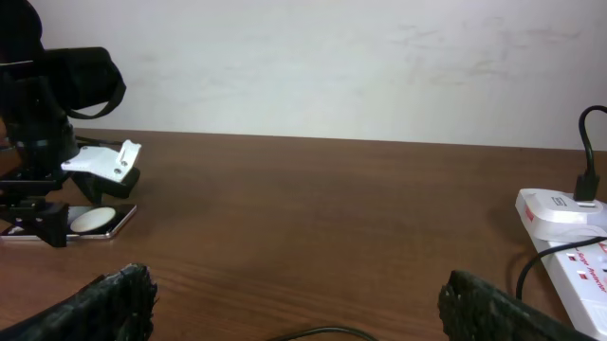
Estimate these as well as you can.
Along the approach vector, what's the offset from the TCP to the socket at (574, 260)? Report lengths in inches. 5.9 in.
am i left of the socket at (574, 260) Yes.
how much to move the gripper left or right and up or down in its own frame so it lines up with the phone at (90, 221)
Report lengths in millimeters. Left: 294 mm, down: 170 mm.
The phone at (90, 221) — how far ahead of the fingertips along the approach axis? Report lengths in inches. 11.1 in.
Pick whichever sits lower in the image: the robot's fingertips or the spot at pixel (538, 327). The spot at pixel (538, 327).
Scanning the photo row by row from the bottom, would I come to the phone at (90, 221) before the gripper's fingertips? No.
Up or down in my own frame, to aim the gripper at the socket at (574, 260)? Down.
